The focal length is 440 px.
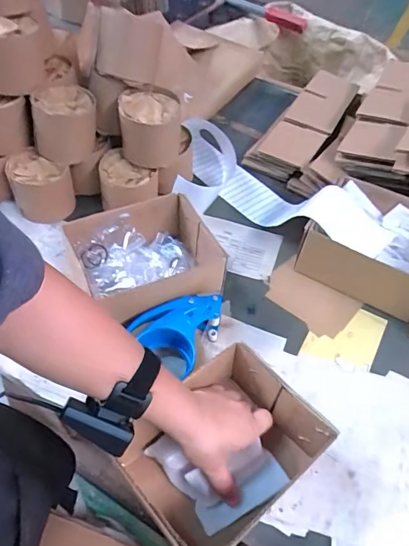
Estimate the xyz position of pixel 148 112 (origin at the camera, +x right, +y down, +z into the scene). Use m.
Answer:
(-0.083, -0.236, 0.663)

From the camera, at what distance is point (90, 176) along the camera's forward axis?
72.3cm

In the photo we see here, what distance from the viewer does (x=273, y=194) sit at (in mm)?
794

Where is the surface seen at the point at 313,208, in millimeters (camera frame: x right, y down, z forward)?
(174, -103, 717)

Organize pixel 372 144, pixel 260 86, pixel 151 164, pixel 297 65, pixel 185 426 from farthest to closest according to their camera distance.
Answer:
pixel 297 65
pixel 260 86
pixel 372 144
pixel 151 164
pixel 185 426

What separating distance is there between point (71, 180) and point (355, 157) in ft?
1.505

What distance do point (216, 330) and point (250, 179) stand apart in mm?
346

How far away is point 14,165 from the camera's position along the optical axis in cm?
67.7

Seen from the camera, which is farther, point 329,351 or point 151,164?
point 151,164

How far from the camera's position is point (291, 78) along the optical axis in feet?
4.946

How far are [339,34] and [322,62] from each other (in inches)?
3.57

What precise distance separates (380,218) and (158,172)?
1.166ft

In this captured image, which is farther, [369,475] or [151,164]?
[151,164]

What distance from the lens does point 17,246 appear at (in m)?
0.300

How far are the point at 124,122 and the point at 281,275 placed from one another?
0.326 meters

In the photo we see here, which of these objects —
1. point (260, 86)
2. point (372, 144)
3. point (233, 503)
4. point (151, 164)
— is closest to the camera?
point (233, 503)

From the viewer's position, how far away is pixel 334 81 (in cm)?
87.8

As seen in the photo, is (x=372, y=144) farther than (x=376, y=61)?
No

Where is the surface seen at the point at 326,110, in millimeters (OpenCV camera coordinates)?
(250, -331, 931)

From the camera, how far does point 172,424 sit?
394mm

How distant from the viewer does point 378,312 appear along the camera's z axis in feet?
2.137

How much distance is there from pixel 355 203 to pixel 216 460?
0.454m

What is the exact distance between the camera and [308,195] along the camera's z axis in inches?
30.36
